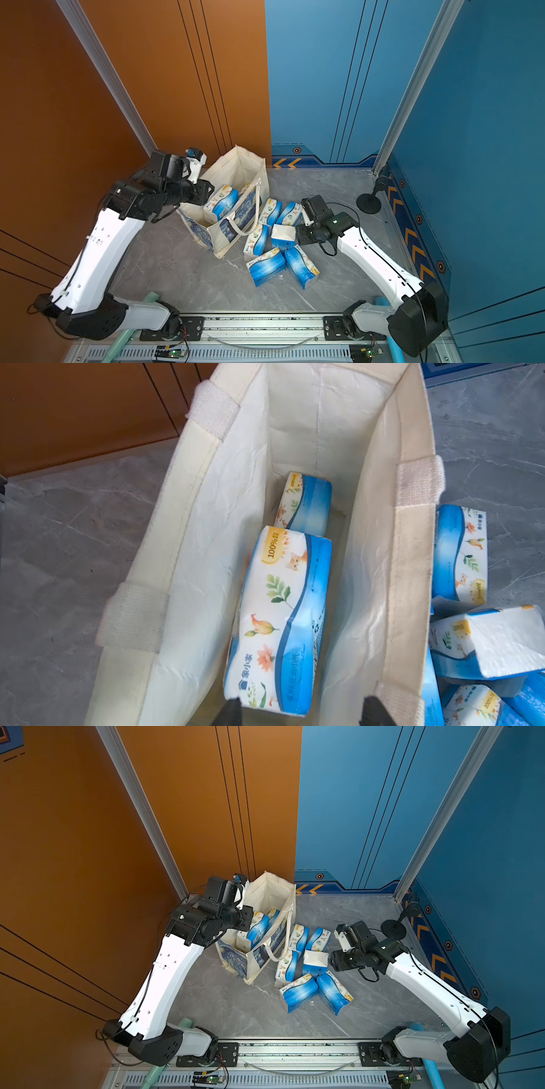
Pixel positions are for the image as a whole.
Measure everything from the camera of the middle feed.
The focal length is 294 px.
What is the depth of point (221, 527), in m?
0.260
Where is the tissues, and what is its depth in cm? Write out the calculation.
Position in the image: (279, 617)
Endpoints: (239, 614), (322, 628)
Apparent span = sqrt((322 - 239)^2 + (628 - 614)^2) = 84 px
True span ≈ 6.8 cm
Distance = focal length * true span / apparent span = 294 * 6.8 / 84 = 23.8 cm
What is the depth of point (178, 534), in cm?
21.7
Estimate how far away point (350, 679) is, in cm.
22.8
